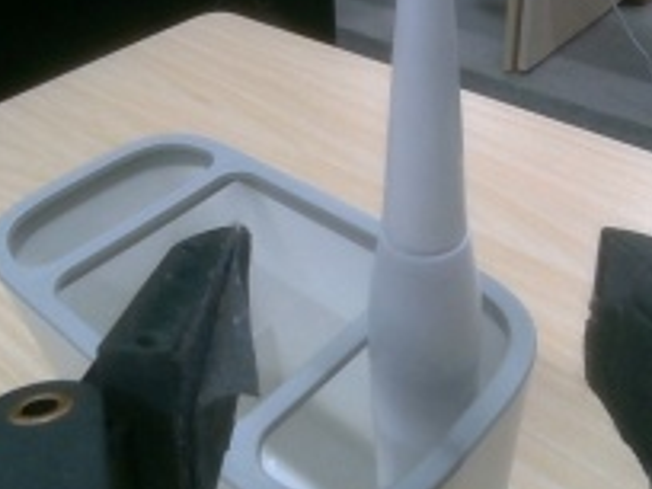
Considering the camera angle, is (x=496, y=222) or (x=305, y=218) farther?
(x=496, y=222)

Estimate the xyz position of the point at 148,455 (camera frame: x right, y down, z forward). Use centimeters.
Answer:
(-1.8, 2.1, 7.2)

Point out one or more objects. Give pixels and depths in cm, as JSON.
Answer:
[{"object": "toothbrush", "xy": [423, 119], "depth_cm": 11.2}, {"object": "holder", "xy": [78, 209], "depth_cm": 22.2}]

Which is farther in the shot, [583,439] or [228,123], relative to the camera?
[228,123]

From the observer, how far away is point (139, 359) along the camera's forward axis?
0.229ft

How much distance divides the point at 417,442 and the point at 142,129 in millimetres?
359

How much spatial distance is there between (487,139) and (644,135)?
1.29 m

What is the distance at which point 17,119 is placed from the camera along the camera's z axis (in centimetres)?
48.3

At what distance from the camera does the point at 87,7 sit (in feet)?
3.40

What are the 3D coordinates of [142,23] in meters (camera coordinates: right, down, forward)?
(-0.294, -0.356, 1.124)

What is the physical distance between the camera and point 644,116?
1.60m

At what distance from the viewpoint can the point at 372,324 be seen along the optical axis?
0.469 feet

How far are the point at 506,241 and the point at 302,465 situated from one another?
6.26 inches

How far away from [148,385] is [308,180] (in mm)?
339

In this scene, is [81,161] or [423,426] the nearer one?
[423,426]

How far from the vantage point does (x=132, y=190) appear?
23.1cm

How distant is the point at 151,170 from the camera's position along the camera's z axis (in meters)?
0.23

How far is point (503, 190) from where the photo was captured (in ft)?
1.25
